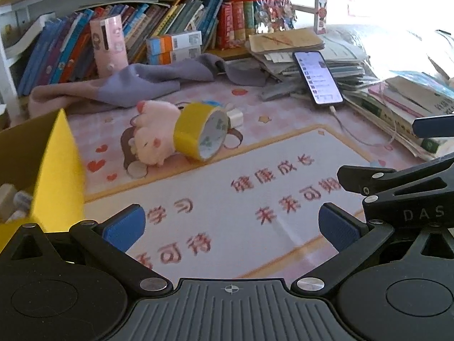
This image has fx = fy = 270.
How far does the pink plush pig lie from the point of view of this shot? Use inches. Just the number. 14.8
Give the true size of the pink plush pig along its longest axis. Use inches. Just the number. 4.0
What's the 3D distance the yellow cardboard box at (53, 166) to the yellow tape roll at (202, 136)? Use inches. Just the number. 8.7
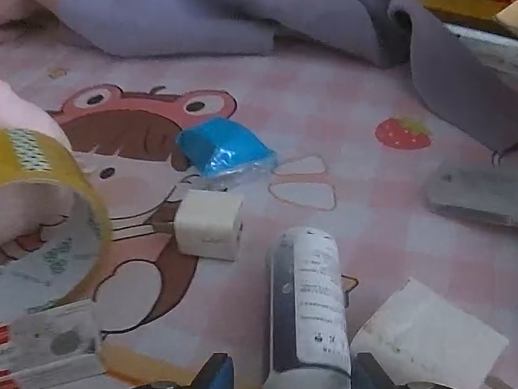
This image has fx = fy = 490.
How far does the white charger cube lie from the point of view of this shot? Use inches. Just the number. 8.8
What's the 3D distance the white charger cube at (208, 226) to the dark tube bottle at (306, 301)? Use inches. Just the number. 2.6
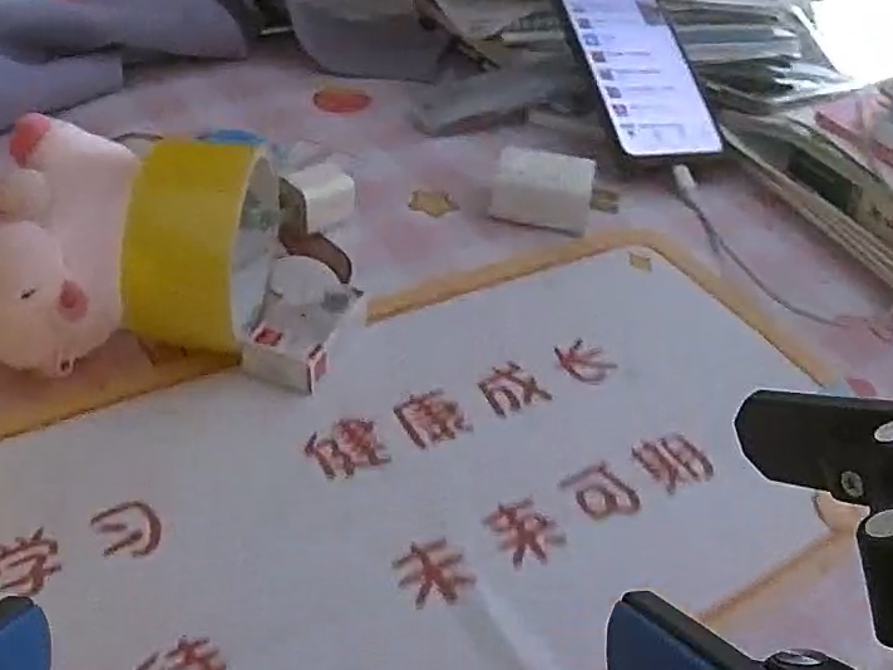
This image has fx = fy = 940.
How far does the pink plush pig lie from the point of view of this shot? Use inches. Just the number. 13.5
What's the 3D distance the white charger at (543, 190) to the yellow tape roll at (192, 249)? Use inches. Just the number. 7.9
